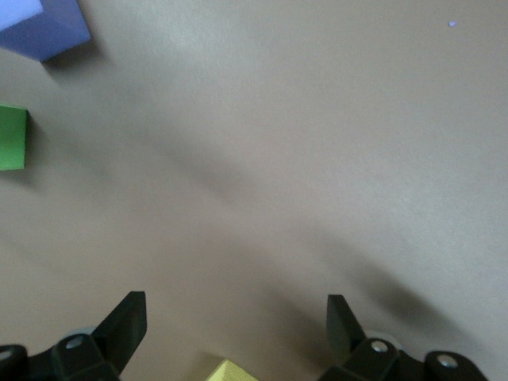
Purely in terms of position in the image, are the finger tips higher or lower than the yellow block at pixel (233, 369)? Higher.
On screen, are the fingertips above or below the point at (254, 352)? Above.
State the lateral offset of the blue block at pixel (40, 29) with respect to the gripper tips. 6.8 inches left.
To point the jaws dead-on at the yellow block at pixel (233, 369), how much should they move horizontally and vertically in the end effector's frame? 0.6 inches left / 5.6 inches down.
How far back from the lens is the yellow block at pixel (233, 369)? Around 13.0 inches.
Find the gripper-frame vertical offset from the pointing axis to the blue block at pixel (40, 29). 7.5 inches up.
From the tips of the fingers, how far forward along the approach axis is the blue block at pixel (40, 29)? Around 4.3 inches.
